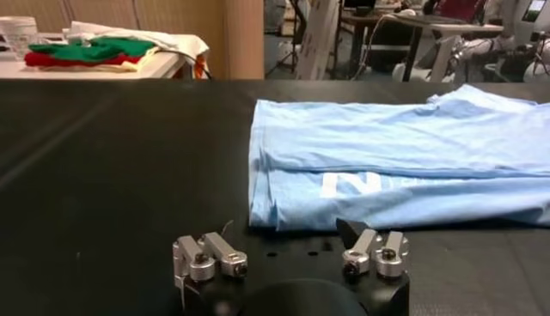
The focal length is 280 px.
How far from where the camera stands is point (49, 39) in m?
0.862

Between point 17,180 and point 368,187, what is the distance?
1.212 ft

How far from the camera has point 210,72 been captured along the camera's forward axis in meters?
1.875

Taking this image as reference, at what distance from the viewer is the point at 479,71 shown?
120.79 inches

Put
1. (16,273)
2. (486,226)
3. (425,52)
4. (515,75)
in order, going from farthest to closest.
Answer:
(425,52) → (515,75) → (486,226) → (16,273)

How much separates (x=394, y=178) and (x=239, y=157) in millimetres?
179

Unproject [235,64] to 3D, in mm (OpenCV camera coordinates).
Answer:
(-249, -594, 1779)

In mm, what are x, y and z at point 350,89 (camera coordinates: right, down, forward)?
(146, -135, 550)

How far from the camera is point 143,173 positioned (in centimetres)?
31.2

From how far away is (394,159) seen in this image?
0.337 meters

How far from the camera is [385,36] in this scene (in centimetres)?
359.0

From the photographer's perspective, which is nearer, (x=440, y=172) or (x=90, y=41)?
(x=440, y=172)

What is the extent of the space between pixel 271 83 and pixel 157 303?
18.18 inches

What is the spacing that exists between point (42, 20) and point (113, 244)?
6.811ft

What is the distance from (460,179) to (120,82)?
597 mm

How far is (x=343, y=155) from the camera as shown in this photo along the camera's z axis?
1.126 feet

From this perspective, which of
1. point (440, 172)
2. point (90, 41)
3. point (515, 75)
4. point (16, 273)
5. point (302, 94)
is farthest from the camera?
point (515, 75)

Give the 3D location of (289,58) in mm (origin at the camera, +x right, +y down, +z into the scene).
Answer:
(182, -1317, 3707)

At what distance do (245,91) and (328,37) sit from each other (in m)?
2.007

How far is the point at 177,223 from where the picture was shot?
0.819ft

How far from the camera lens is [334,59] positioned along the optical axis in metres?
2.242

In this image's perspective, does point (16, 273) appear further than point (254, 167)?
No

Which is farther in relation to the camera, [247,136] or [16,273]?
[247,136]
